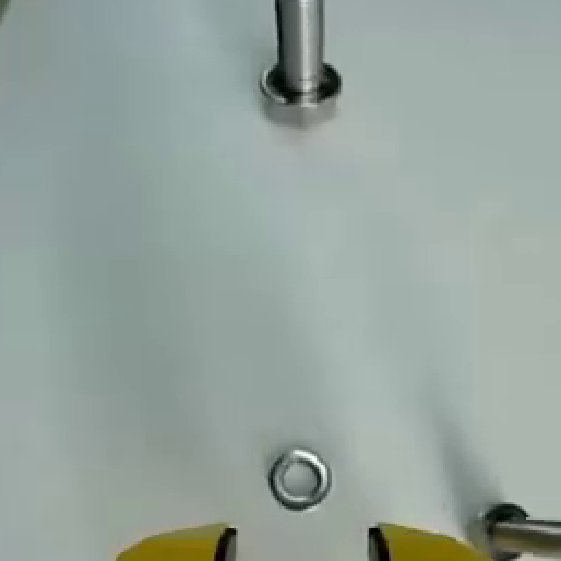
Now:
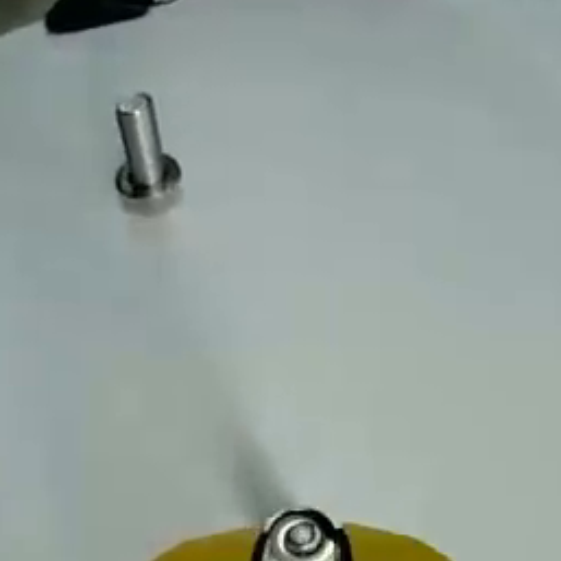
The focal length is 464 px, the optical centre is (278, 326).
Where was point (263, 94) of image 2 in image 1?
[406, 16]
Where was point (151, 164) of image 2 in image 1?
[310, 64]
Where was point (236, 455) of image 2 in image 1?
[432, 419]
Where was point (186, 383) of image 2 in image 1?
[367, 327]
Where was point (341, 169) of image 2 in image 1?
[507, 98]
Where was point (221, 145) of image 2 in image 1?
[372, 60]
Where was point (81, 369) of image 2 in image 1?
[225, 308]
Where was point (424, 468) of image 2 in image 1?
out of view
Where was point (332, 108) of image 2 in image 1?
[483, 36]
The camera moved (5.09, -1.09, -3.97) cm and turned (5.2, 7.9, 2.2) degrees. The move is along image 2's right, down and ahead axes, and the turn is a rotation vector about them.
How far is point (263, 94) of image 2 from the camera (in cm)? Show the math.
In image 1: (406, 16)
Lens distortion: too large to triangulate
Depth by eye ~ 30.6 cm
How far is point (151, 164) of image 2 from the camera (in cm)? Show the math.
In image 1: (310, 64)
Lens distortion: too large to triangulate
Depth by eye ~ 22.4 cm
